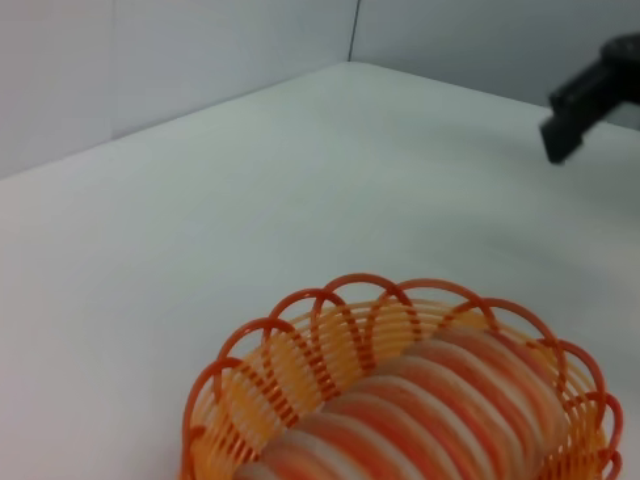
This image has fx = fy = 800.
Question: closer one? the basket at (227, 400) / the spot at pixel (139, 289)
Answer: The basket at (227, 400) is nearer the lens.

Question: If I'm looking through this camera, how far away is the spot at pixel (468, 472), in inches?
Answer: It's roughly 8.9 inches from the lens.

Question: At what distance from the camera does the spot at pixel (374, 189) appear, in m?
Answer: Around 0.539 metres.

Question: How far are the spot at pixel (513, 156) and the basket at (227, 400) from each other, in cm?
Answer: Estimated: 42.8 centimetres.

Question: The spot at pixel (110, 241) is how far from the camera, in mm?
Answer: The camera is 427 millimetres from the spot at pixel (110, 241).

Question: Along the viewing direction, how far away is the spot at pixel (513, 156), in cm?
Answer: 63.7 centimetres.

